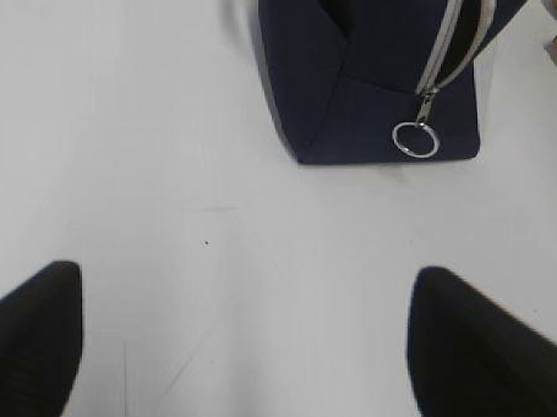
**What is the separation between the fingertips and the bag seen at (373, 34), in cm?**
26.7

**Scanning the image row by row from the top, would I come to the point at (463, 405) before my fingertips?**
no

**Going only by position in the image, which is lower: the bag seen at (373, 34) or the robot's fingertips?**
the robot's fingertips

